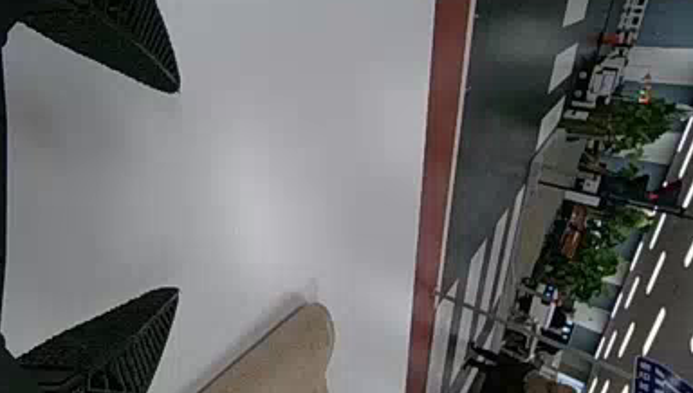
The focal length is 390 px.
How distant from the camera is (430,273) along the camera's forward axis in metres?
3.584

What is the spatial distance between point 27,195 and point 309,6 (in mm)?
232

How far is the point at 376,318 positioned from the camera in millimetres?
570

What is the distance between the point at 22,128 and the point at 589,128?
28.934 feet

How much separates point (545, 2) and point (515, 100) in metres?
1.147

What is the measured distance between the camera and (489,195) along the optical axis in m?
4.601

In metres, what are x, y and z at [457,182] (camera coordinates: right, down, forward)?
(0.991, -0.123, 3.533)

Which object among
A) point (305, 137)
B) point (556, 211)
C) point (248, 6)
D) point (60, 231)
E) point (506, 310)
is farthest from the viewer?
point (556, 211)

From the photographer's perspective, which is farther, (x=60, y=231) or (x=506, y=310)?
(x=506, y=310)

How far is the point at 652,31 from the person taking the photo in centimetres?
1185.7

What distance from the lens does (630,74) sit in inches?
488.51

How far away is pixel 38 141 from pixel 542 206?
9057 mm

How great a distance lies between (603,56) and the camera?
10.313 metres

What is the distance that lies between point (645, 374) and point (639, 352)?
7.071 metres

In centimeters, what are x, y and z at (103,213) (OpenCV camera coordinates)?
(-14.3, 1.0, 22.4)

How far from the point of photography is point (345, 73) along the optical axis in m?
0.366

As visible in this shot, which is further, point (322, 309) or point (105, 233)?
point (322, 309)

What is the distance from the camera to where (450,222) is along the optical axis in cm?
366.9

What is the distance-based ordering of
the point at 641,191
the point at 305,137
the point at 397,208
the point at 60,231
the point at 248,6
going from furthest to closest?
the point at 641,191 → the point at 397,208 → the point at 305,137 → the point at 248,6 → the point at 60,231

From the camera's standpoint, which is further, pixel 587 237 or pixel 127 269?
pixel 587 237

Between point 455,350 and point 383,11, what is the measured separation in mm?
5463

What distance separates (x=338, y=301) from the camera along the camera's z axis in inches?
18.59

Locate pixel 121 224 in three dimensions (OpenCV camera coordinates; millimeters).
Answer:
(-138, 17, 234)
